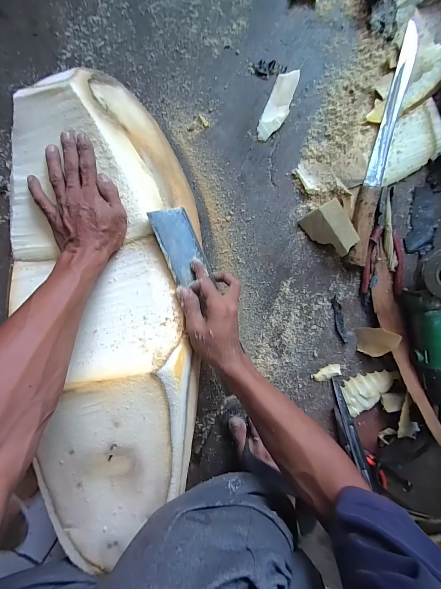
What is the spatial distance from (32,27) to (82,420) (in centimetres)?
73.5

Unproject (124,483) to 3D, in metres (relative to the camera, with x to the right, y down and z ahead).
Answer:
(-0.133, 0.260, 0.371)

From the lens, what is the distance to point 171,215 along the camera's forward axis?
412mm

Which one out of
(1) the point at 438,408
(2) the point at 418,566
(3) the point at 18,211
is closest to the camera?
(2) the point at 418,566

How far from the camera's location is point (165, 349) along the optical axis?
1.239 ft

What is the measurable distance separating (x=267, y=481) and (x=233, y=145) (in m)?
0.59

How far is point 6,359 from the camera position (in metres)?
0.24

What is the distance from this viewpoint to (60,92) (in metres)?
0.36

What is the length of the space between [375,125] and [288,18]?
254 millimetres

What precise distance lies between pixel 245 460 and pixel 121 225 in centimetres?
44.6

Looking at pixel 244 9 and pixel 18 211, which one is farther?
pixel 244 9

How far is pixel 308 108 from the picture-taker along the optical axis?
498 millimetres

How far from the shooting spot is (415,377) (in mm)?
479

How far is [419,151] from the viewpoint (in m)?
0.48

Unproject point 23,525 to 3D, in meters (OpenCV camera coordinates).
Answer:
(-0.393, 0.461, 0.536)

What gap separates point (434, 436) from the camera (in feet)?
1.44

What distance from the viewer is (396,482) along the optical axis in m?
0.52

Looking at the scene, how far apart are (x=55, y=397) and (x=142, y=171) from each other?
32.4cm

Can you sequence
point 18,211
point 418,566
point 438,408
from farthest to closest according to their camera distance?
point 438,408
point 18,211
point 418,566

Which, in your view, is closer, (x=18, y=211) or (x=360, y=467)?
(x=18, y=211)

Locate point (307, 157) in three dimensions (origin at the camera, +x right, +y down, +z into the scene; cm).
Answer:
(16.2, -25.4, 49.9)

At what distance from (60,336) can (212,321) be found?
6.97 inches

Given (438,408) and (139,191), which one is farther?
(438,408)
